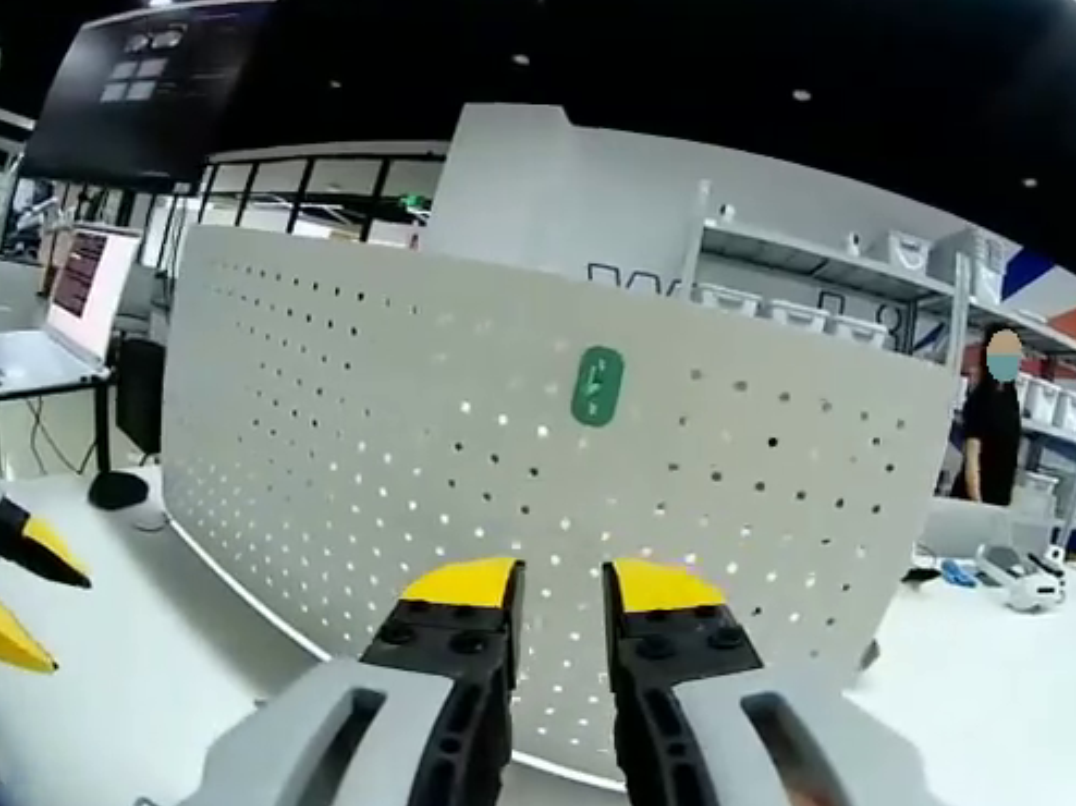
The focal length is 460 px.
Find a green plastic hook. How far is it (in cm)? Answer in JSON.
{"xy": [597, 388], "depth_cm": 25.8}
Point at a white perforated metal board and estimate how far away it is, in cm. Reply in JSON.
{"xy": [486, 506], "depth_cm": 27.4}
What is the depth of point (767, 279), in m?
2.404
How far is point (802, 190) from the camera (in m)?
2.443
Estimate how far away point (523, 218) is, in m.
2.802
